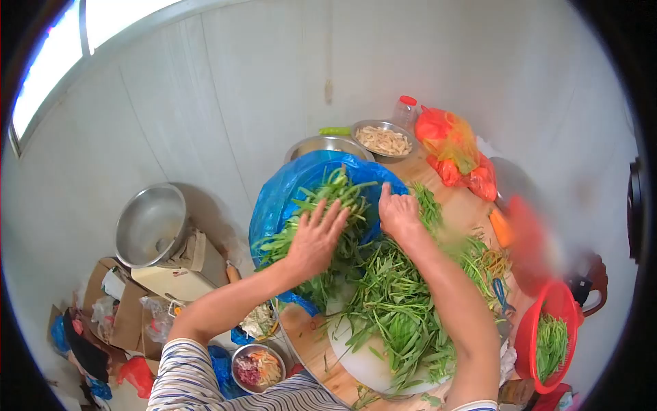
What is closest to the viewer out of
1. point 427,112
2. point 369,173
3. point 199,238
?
point 369,173

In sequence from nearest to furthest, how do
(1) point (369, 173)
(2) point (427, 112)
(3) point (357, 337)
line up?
1. (3) point (357, 337)
2. (1) point (369, 173)
3. (2) point (427, 112)

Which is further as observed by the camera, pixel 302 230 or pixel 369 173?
pixel 369 173

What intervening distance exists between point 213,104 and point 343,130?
575 mm

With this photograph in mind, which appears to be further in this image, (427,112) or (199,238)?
(427,112)

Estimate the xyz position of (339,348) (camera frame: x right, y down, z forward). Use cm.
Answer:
(4.0, 30.0, 38.4)

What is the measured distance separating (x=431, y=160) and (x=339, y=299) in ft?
2.232

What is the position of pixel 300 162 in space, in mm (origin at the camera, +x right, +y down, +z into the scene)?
(-55, -123, 541)

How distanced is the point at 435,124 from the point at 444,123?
0.048 metres

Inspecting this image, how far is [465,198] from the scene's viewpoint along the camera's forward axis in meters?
0.686

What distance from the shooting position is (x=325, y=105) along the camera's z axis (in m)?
0.894

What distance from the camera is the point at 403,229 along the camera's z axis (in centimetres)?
35.9

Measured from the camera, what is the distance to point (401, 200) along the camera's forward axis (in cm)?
40.6

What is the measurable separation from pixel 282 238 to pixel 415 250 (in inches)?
10.72

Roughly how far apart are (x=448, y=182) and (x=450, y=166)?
0.204ft

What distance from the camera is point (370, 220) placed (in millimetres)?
565

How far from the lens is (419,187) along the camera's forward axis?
694mm

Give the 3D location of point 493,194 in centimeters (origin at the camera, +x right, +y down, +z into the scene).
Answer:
(71.8, -6.3, 66.0)

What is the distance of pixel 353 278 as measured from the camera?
1.549ft

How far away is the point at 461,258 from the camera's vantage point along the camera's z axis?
0.492 meters

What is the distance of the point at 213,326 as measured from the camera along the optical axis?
0.287 metres

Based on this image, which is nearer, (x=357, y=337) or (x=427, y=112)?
(x=357, y=337)

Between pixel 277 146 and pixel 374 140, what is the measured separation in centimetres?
45.3
